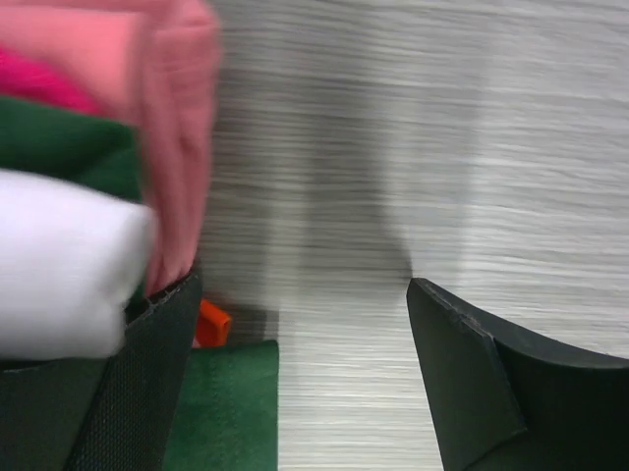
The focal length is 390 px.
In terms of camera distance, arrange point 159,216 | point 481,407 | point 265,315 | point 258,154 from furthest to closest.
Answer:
point 265,315, point 258,154, point 159,216, point 481,407

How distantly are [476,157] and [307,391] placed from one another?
0.120m

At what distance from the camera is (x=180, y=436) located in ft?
0.459

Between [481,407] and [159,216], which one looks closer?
[481,407]

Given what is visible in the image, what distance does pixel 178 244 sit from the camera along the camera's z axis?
0.120 metres

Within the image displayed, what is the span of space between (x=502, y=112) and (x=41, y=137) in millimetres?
133

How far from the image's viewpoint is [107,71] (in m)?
0.090

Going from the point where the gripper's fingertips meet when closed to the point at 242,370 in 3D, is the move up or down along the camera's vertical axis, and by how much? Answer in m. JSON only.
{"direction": "down", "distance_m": 0.031}

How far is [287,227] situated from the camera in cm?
14.3

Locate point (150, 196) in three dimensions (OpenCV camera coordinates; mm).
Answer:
(-45, -11, 106)

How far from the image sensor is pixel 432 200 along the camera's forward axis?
0.462 ft

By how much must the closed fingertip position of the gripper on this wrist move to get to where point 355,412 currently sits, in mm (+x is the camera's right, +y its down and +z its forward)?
(22, 63, 29)

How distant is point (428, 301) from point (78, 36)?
12.1 cm

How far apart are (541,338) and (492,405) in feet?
0.063

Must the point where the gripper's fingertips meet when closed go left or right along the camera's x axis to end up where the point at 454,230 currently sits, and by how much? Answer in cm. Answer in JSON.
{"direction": "right", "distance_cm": 5.6}

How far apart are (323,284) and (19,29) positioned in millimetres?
117

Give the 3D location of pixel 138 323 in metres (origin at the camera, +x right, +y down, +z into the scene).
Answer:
(-0.045, 0.022, 0.096)

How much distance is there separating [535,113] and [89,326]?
0.476 feet

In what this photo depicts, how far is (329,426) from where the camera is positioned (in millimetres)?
181

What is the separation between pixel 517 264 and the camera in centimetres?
15.2

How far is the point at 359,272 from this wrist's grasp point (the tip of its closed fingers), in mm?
21

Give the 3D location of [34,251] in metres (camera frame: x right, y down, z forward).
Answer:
(-0.053, 0.003, 0.072)

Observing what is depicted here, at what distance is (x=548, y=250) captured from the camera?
0.150m

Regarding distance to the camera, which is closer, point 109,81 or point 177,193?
point 109,81

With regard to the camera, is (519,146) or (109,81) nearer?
(109,81)

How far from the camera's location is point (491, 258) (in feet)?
0.493

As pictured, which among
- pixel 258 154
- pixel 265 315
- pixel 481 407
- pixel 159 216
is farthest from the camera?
pixel 265 315
